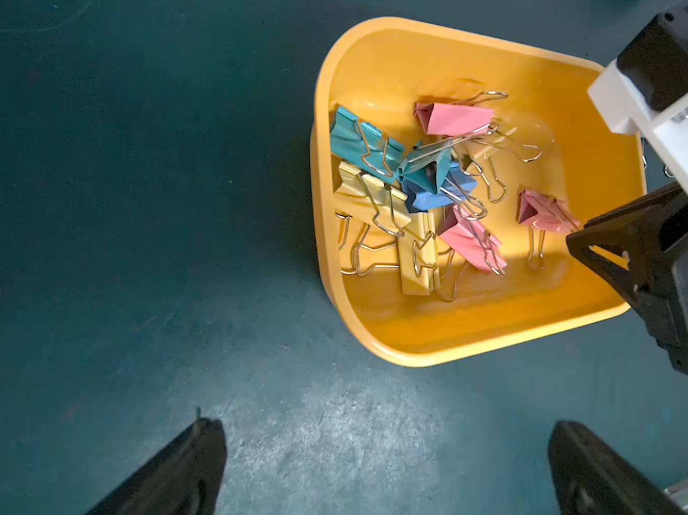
[request] Based on the wrist camera, what up or down move of the end effector aligns it with the teal binder clip at column 360, row 142?
[reply] 4.5 cm up
[request] remaining end effector advance to the teal binder clip at column 360, row 142?
[reply] 15.4 cm
[request] Which side of the fingers is the teal binder clip at column 360, row 142 on, and how far over?
[reply] 1.8 cm to the left
